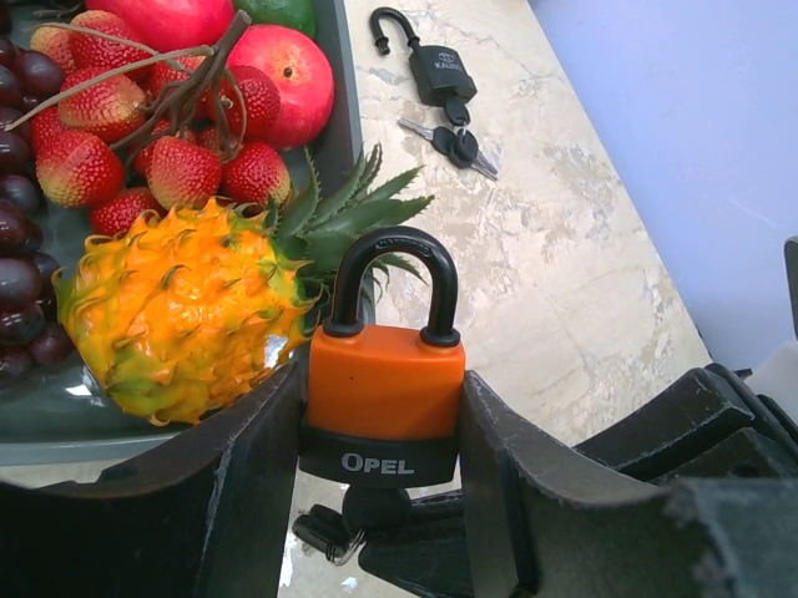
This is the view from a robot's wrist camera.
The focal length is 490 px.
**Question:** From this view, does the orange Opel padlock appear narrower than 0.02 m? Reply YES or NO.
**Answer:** NO

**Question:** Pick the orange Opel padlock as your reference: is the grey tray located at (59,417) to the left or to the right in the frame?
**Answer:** Left

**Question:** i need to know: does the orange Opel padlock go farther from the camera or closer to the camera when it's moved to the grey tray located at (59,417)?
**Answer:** Farther

